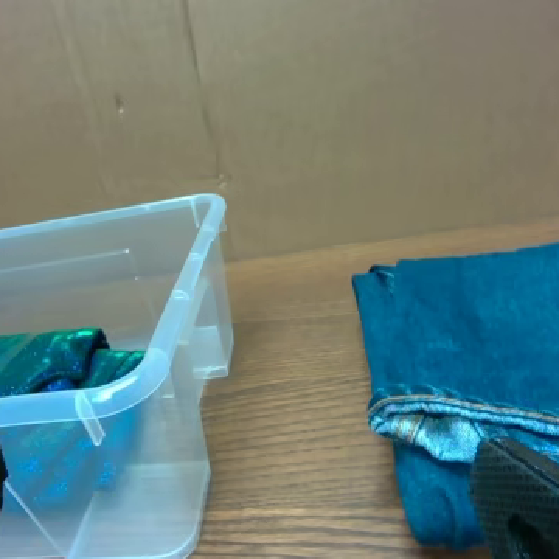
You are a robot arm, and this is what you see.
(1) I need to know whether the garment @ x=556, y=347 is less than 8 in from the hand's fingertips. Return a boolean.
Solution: false
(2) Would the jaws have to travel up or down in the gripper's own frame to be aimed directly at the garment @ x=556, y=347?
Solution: down
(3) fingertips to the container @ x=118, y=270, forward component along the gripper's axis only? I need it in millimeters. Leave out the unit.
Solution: 367
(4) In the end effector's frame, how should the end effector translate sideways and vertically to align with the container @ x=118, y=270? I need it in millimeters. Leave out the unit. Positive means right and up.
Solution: (-115, -123)
